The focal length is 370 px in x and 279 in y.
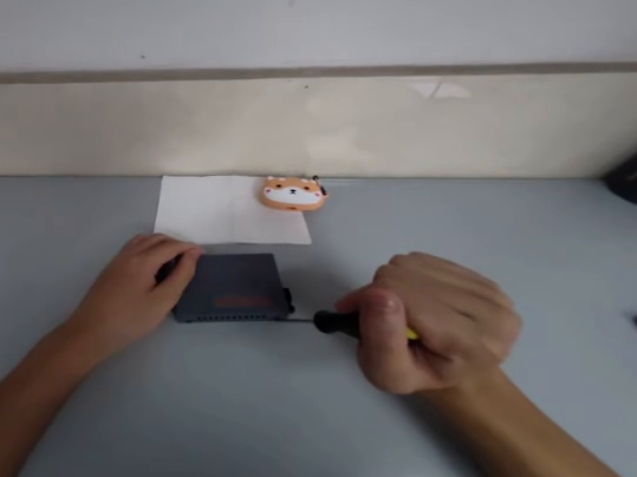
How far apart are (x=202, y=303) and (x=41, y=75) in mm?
334

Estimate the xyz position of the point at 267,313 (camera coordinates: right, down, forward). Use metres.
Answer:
(-0.047, 0.084, 0.354)

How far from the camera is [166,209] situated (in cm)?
40.6

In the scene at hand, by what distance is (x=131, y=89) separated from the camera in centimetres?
31.0

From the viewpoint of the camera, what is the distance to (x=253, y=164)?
0.442 metres

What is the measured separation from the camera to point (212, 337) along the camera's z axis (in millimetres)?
341

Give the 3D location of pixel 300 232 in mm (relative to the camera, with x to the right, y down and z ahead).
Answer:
(-21, -8, 431)

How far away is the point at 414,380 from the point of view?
0.242 m

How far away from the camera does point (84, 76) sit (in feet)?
0.933

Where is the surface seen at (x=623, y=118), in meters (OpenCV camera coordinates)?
(0.298, -0.172, 0.485)

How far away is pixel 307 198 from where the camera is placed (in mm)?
431

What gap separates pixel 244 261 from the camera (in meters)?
0.362

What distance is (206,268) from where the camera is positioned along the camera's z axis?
1.141 ft
